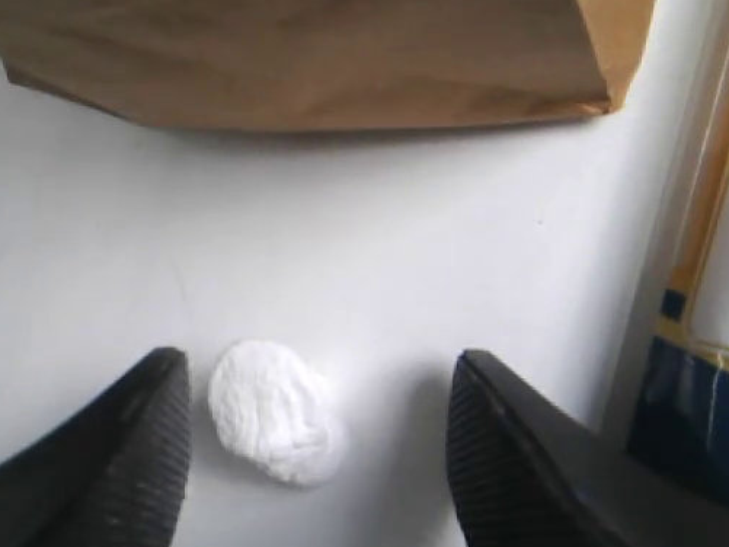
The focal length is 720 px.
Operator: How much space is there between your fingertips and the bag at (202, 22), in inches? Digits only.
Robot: 2.8
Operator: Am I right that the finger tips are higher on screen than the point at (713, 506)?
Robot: yes
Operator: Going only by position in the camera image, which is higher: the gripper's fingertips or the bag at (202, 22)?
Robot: the bag at (202, 22)
